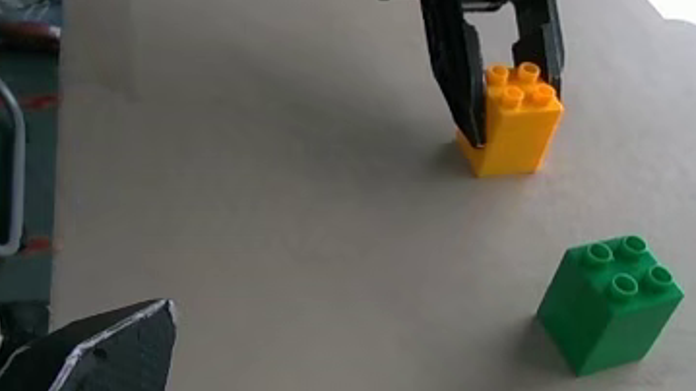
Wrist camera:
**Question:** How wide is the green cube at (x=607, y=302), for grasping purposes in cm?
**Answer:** About 4.5 cm.

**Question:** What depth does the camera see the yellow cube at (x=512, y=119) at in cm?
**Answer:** About 30.6 cm.

